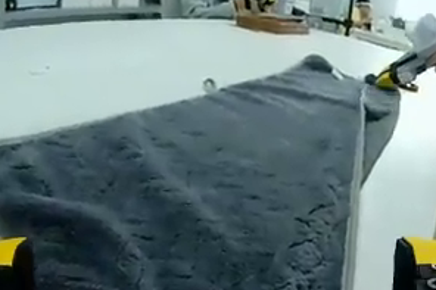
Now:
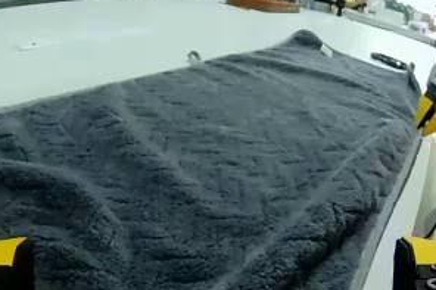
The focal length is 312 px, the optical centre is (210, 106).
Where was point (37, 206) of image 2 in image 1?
[61, 244]
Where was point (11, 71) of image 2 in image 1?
[25, 97]
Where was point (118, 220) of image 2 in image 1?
[145, 257]
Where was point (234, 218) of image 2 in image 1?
[259, 255]
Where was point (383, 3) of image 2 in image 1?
[389, 22]
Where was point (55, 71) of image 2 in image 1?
[70, 98]
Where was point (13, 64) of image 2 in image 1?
[27, 89]
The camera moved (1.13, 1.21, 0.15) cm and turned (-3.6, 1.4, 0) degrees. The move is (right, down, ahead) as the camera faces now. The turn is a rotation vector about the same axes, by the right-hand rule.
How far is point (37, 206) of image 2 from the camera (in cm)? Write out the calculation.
In image 1: (61, 244)
Lens distortion: too large to triangulate
Depth by eye: about 16.1 cm
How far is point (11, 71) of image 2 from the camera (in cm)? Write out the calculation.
In image 1: (25, 97)
Lens distortion: too large to triangulate
Depth by eye: about 36.0 cm
